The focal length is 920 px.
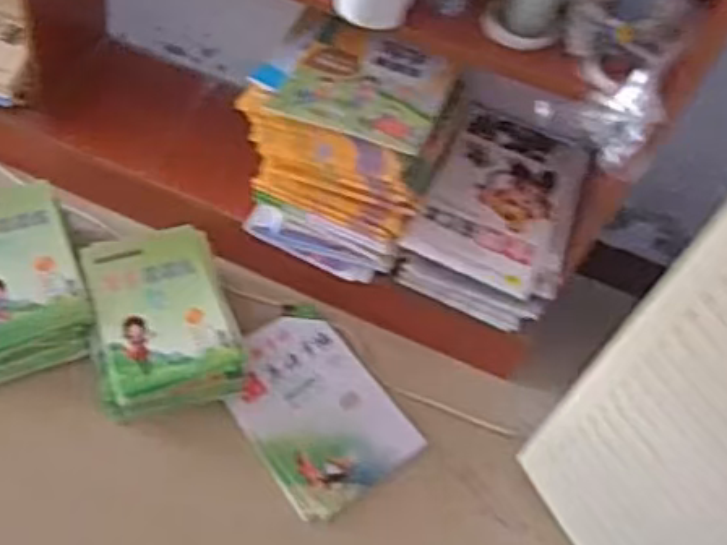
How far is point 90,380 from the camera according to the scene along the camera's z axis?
145.8cm

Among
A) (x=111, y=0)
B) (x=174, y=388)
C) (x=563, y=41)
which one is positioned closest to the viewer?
(x=563, y=41)

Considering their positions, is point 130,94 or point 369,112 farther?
point 130,94

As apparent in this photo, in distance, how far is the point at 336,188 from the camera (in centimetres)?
133.5

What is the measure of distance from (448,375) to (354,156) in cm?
54.9

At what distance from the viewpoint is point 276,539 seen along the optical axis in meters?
1.45

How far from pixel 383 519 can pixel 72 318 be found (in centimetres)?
58.9

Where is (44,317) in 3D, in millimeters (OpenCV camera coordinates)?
(-507, 72, 1421)

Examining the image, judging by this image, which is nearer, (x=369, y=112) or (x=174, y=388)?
(x=369, y=112)

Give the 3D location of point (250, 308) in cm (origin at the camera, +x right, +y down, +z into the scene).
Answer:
(-19.5, 6.2, 157.4)

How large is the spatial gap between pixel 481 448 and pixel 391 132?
0.59 metres

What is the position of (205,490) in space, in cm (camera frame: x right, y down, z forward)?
(-25.2, 34.4, 146.3)

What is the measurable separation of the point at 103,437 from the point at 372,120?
66.4 cm

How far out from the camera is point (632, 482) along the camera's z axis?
4.418ft

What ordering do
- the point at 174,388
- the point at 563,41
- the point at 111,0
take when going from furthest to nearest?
the point at 111,0
the point at 174,388
the point at 563,41

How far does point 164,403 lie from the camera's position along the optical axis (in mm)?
1417

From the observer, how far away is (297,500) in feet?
4.78

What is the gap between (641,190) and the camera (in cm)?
176.3

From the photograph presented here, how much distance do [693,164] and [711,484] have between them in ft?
2.19

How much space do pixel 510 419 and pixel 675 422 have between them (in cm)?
51.5

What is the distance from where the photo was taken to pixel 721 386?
44.54 inches

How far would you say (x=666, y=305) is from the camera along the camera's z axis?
1.13 m

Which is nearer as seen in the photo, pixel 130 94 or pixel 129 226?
pixel 129 226
